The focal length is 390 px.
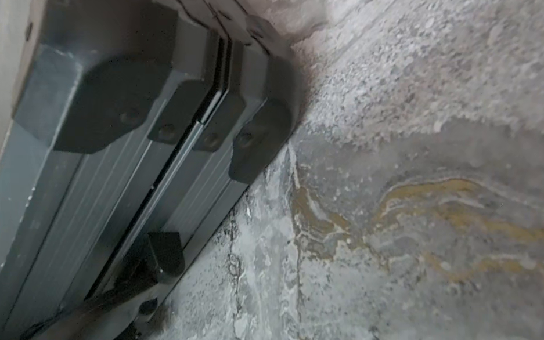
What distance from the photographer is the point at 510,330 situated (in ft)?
0.371

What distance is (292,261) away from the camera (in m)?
0.166

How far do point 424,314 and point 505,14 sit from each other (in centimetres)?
8.7

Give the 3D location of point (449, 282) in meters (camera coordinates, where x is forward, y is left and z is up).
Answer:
(0.124, -0.051, -0.031)

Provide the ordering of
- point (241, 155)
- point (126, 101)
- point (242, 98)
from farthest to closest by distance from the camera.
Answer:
point (241, 155) > point (242, 98) > point (126, 101)

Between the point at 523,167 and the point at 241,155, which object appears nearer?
the point at 523,167

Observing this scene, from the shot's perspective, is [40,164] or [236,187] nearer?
[40,164]

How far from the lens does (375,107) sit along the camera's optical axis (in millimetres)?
146

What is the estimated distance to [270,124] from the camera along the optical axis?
0.495 ft

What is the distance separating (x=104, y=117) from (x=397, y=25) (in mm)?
105

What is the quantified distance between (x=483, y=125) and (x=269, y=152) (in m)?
0.077

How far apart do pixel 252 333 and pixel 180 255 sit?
0.046 metres

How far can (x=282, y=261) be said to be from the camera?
6.68 inches

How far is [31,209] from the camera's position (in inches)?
4.89

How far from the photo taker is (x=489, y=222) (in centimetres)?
11.8

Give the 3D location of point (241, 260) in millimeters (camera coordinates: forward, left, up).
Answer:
(188, 16, -40)

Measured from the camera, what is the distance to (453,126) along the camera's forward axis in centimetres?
12.7

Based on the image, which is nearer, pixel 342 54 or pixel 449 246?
pixel 449 246

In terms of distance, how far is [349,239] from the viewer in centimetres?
14.8

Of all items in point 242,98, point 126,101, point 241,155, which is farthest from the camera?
point 241,155

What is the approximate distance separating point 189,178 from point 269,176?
4.3 cm

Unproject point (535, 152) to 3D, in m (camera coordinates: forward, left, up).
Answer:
(0.112, -0.069, 0.005)

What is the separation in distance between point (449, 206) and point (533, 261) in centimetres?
2.4
